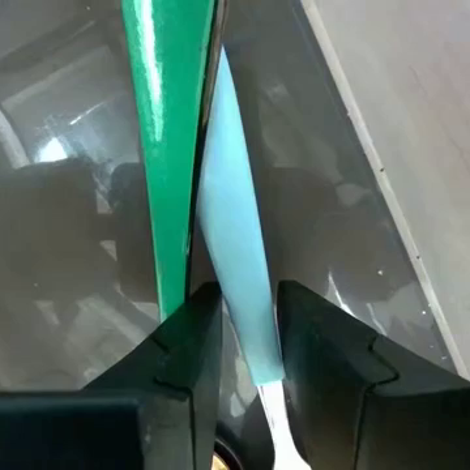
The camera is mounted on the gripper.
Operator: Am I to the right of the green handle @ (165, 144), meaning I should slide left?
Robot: yes
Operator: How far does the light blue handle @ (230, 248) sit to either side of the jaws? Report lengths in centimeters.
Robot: left by 0.8
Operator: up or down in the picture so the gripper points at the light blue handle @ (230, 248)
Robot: up
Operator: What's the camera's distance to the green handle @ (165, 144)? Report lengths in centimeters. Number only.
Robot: 7.6
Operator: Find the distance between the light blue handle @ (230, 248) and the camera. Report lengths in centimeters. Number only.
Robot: 8.9
